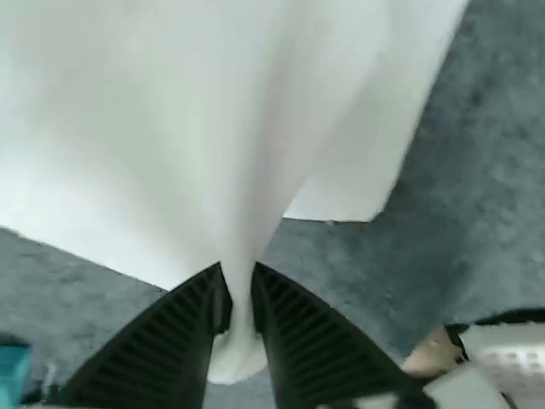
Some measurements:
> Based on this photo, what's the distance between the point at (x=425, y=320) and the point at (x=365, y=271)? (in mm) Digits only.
48
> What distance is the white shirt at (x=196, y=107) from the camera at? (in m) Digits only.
0.153
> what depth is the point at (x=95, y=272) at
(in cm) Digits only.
18.9
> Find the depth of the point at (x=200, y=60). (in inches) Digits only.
5.8
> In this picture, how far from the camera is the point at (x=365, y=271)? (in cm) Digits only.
20.7
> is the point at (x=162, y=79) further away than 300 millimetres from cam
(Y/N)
N.
